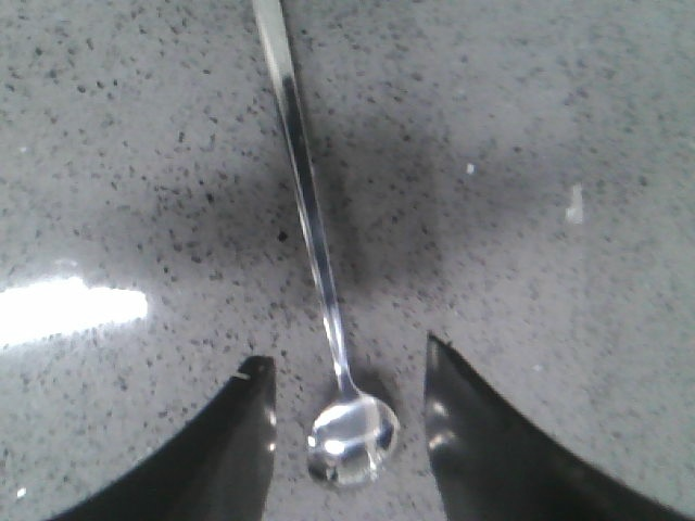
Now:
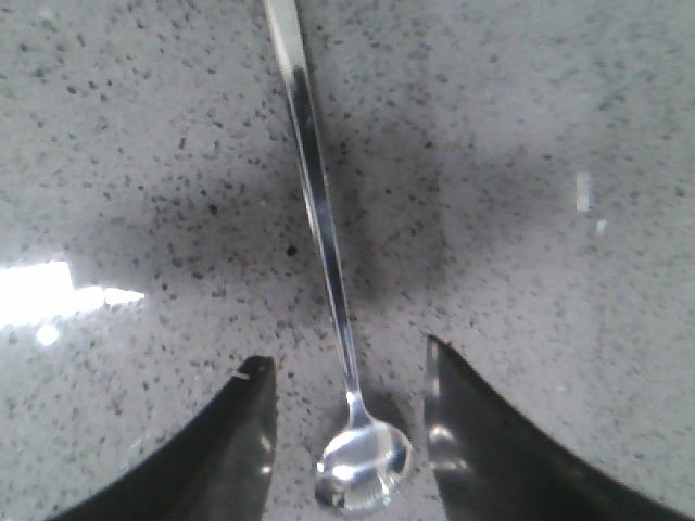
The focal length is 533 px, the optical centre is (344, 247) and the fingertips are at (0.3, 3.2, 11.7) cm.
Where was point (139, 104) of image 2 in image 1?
[142, 102]
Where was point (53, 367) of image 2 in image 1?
[64, 344]
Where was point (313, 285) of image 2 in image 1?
[303, 269]
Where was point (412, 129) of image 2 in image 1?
[391, 124]
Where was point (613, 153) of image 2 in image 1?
[579, 146]
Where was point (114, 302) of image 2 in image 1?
[120, 284]
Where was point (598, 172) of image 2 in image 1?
[566, 163]
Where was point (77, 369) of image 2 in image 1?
[86, 346]
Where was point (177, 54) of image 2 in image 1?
[176, 56]
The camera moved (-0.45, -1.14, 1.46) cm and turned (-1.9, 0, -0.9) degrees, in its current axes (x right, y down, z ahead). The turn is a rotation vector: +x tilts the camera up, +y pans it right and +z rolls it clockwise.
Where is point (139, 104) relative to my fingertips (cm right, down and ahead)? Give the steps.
Same point in image 1: (142, 102)
Lens distortion: small
Without the rotation = (142, 102) rotated by (1.9, 0, 0.9) degrees = (142, 80)
Shift in y = 80 - 104 = -24 px
Pixels from centre = 80 - 247 = -167 px
Depth = (focal length · move down - pixels from centre · move ahead) / shift = (533 · (-1.14) - (-167) · 1.46) / (-24) = (-607.62 - (-243.82)) / (-24) = -363.8 / (-24) = 15.2 cm
Right of the camera = (x - centre x) · depth / focal length = (139 - 344) · 15.2 / 533 = -5.8 cm
Down from the camera = (y - centre y) · depth / focal length = (104 - 247) · 15.2 / 533 = -4.1 cm
From the fingertips = (right, down, depth) - fingertips = (-5.8, -4.1, 15.2) - (0.3, 3.2, 11.7) = (-6.1, -7.3, 3.5) cm
Between the fingers? no
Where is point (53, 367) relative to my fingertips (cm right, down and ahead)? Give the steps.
Same point in image 1: (64, 344)
Lens distortion: small
Without the rotation = (64, 344) rotated by (1.9, 0, 0.9) degrees = (64, 321)
Shift in y = 321 - 367 = -46 px
Pixels from centre = 321 - 247 = 74 px
Depth = (focal length · move down - pixels from centre · move ahead) / shift = (533 · (-1.14) - 74 · 1.46) / (-46) = (-607.62 - 108.04) / (-46) = -715.66 / (-46) = 15.6 cm
Right of the camera = (x - centre x) · depth / focal length = (53 - 344) · 15.6 / 533 = -8.5 cm
Down from the camera = (y - centre y) · depth / focal length = (367 - 247) · 15.6 / 533 = 3.5 cm
From the fingertips = (right, down, depth) - fingertips = (-8.5, 3.5, 15.6) - (0.3, 3.2, 11.7) = (-8.8, 0.3, 3.9) cm
Between the fingers? no
